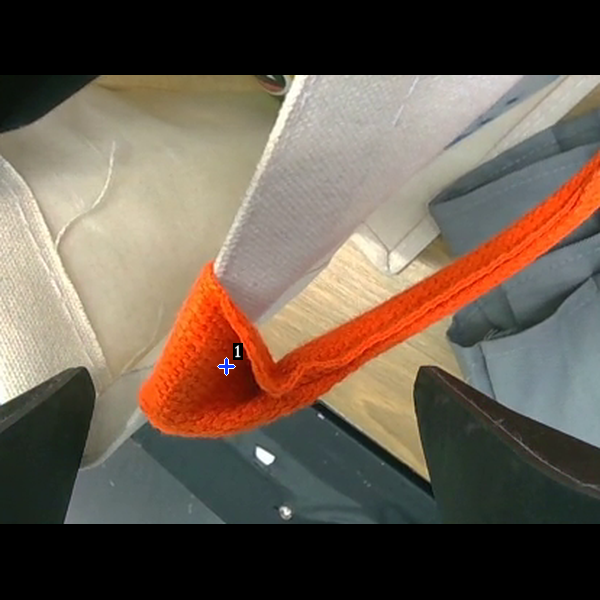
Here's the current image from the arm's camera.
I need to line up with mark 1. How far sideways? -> Left: 3 mm
